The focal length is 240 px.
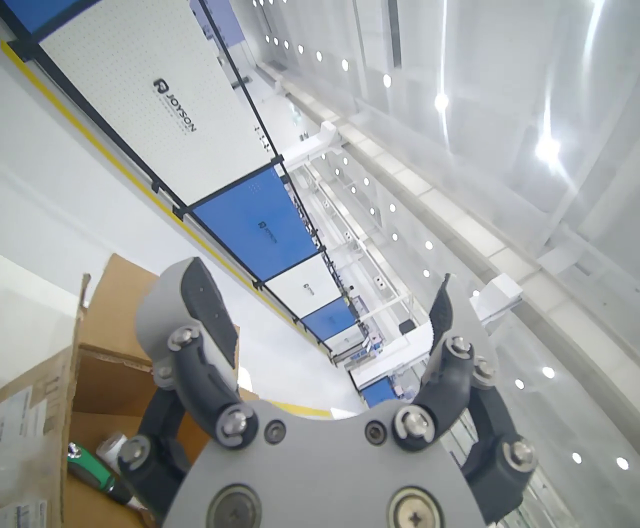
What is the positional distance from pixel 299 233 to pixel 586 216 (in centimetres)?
832.6

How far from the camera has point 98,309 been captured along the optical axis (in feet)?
0.874

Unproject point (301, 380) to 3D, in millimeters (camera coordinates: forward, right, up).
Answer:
(3438, -353, -1695)

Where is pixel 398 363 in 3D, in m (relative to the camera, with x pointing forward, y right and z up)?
(7.192, 2.183, -3.022)

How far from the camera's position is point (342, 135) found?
11210 mm

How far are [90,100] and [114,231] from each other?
3.274 feet

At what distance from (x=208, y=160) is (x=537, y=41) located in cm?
814.0

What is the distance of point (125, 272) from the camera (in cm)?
31.1

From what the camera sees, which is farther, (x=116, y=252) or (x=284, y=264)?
(x=284, y=264)

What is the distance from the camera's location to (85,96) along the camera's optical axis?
4.970 feet

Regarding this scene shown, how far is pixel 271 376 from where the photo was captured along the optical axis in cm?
263.3

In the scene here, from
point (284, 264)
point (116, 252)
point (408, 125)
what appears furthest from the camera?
point (408, 125)

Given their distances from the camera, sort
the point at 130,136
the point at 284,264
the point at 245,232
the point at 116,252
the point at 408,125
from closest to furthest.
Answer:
1. the point at 116,252
2. the point at 130,136
3. the point at 245,232
4. the point at 284,264
5. the point at 408,125

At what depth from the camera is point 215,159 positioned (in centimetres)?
214.3

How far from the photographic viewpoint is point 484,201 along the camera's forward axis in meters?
8.421

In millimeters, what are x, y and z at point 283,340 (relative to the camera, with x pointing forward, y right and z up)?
(3534, -633, -1139)

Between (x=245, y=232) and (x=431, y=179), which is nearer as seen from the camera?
(x=245, y=232)

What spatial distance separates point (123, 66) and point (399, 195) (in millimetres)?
10381

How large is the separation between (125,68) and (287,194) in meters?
1.609

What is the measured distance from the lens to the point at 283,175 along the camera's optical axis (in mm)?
2506

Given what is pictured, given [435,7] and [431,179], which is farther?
[431,179]

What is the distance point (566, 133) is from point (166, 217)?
888.7 centimetres

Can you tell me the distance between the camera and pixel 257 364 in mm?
2454
